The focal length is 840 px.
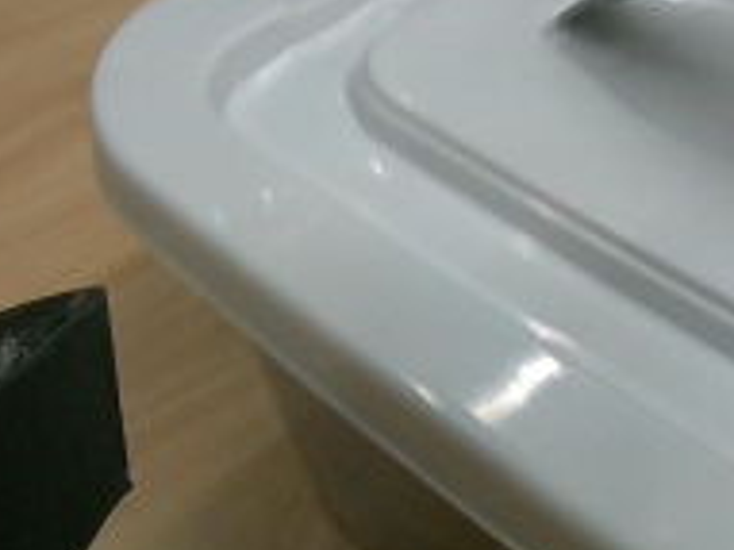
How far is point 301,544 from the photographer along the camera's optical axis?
0.22 meters

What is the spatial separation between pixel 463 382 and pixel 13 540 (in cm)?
5.3

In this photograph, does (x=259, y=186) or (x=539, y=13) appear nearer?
(x=259, y=186)

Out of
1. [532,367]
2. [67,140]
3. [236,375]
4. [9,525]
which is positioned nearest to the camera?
[9,525]

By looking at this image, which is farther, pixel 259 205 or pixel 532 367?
pixel 259 205

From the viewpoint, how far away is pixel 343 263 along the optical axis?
11.7 centimetres

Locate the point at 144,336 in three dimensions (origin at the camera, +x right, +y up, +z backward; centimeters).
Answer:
(-6.9, -2.0, -27.0)

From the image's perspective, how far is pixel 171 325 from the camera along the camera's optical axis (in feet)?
0.89

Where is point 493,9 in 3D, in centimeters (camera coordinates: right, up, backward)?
(2.4, 4.9, -15.5)

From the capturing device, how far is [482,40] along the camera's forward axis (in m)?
0.15

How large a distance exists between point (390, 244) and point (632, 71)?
5.3 cm

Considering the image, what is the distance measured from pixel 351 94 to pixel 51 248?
0.18m

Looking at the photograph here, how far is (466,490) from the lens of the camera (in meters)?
0.10

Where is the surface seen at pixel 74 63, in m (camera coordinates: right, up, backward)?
(-0.121, 0.088, -0.365)

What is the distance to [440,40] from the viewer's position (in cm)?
15.1

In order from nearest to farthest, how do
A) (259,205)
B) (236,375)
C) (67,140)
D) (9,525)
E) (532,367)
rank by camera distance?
(9,525), (532,367), (259,205), (236,375), (67,140)

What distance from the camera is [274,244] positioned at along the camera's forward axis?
12.0 cm

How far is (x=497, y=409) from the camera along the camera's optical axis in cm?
10.1

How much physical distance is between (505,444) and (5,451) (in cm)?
5.3

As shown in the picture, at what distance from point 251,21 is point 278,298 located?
6.1 cm

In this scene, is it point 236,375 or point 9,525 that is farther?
point 236,375

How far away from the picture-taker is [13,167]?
0.32 m

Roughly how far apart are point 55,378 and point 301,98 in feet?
0.26
